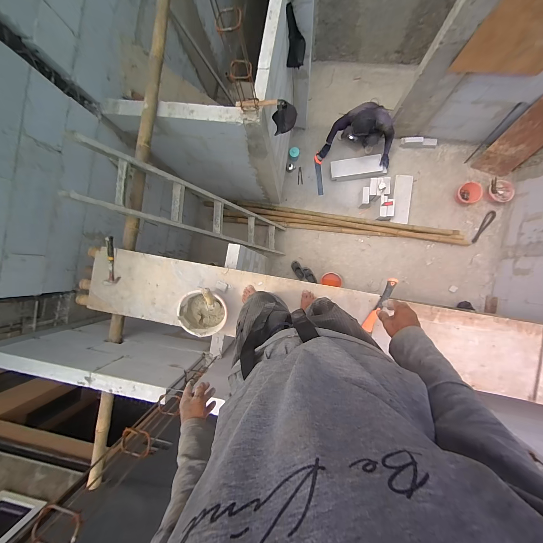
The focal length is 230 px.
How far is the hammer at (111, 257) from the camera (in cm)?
135.6
